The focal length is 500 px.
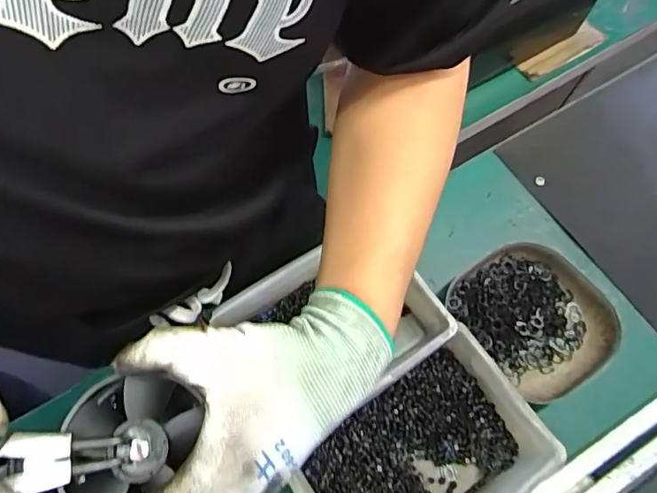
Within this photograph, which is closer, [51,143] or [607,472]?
[51,143]

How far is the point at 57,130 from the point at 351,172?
0.174 metres

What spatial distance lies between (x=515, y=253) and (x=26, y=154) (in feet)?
1.532

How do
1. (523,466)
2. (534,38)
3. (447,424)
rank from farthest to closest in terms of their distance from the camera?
(534,38) > (447,424) > (523,466)

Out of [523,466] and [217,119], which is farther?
[523,466]

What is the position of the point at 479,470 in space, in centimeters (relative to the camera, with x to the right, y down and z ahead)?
(13.1, 19.8, 45.3)

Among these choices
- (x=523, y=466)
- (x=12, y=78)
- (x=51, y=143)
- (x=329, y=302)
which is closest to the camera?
(x=12, y=78)

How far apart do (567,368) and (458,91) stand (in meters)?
0.297

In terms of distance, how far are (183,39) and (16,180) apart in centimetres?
9.4

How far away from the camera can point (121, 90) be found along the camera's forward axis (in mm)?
214

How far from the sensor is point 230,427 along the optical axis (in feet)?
0.776

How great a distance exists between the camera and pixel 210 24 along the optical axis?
195mm

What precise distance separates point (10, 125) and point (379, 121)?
21.3 cm

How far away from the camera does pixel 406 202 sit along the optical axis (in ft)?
0.989

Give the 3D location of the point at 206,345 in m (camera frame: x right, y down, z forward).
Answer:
(-0.064, 0.051, 0.253)

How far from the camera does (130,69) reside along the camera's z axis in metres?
0.209

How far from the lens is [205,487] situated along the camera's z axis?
0.223m

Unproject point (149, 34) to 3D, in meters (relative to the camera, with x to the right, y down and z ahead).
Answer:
(-0.073, -0.087, 0.198)

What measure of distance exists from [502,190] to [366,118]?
0.306 m

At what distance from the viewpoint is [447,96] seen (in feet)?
1.089

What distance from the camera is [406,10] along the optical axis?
249 mm

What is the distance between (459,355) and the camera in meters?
0.478

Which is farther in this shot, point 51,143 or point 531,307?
point 531,307
